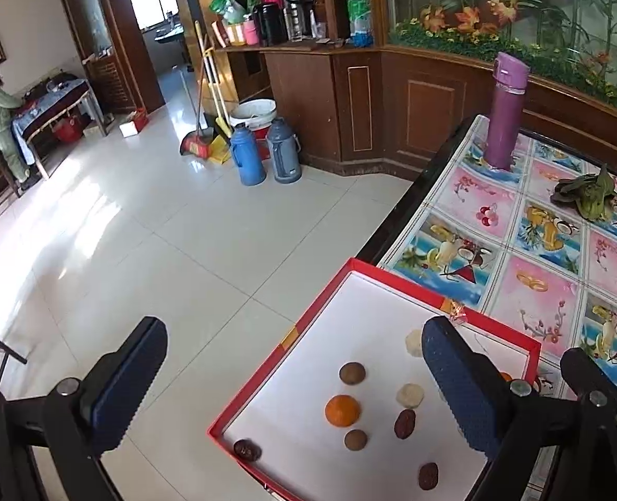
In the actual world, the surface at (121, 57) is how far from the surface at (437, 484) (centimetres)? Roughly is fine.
About 383 cm.
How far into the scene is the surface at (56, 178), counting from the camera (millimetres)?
About 2388 mm.
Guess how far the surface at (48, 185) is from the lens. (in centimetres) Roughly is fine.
About 232 cm.
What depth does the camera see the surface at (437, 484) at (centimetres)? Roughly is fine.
About 23 cm.
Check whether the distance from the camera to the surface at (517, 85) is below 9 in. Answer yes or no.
No.
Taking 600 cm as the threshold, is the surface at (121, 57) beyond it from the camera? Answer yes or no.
No.
